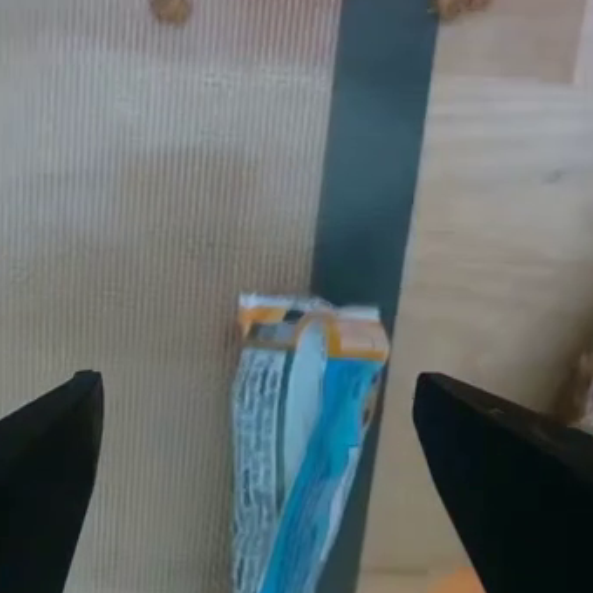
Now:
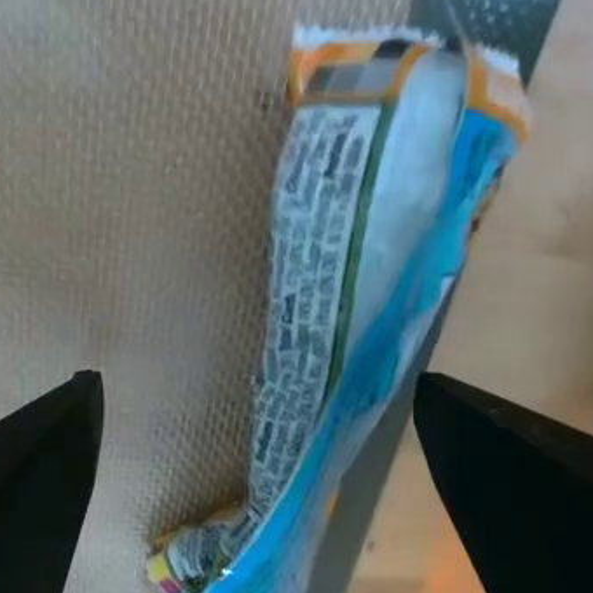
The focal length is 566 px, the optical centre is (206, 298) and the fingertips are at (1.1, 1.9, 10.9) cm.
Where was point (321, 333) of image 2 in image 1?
[268, 492]
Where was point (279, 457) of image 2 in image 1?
[250, 583]
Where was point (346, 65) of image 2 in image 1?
[268, 323]
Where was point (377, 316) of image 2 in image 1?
[296, 480]
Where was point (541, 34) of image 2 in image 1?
[396, 288]
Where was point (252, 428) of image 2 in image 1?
[231, 566]
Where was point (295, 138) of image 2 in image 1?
[242, 368]
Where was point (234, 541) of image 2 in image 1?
out of view
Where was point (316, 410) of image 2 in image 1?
[269, 547]
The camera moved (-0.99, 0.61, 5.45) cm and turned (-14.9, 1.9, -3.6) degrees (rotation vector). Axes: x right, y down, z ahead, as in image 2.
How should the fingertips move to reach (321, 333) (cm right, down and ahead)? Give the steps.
Same point in image 1: (268, 492)
Lens distortion: small
With the camera's turn undone = (268, 492) rotated by (14.9, -1.9, 3.6) degrees = (239, 340)
Parallax in x = 239 − 321 = -82 px
Pixels from centre = 239 − 206 = 33 px
Depth = (focal length × move right − pixels from centre × move ahead) / parallax = (566 × (-0.99) − 33 × 5.45) / (-82) = (-560.34 − 179.85) / (-82) = -740.19 / (-82) = 9.0 cm
Right of the camera = (x − centre x) × depth / focal length = (321 − 206) × 9.0 / 566 = 1.8 cm
Down from the camera = (y − centre y) × depth / focal length = (333 − 298) × 9.0 / 566 = 0.6 cm
From the fingertips = (right, down, depth) − fingertips = (1.8, 0.6, 9.0) − (1.1, 1.9, 10.9) = (0.7, -1.3, -1.9) cm
Between the fingers? no
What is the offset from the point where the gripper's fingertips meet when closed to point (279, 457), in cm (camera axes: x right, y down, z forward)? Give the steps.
Same point in image 1: (250, 583)
Lens distortion: small
With the camera's turn undone = (250, 583) rotated by (14.9, -1.9, 3.6) degrees = (216, 418)
Parallax in x = 216 − 279 = -63 px
Pixels from centre = 216 − 206 = 10 px
Depth = (focal length × move right − pixels from centre × move ahead) / parallax = (566 × (-0.99) − 10 × 5.45) / (-63) = (-560.34 − 54.5) / (-63) = -614.84 / (-63) = 9.8 cm
Right of the camera = (x − centre x) × depth / focal length = (279 − 206) × 9.8 / 566 = 1.3 cm
Down from the camera = (y − centre y) × depth / focal length = (457 − 298) × 9.8 / 566 = 2.8 cm
From the fingertips = (right, down, depth) − fingertips = (1.3, 2.8, 9.8) − (1.1, 1.9, 10.9) = (0.2, 0.9, -1.1) cm
Between the fingers? yes
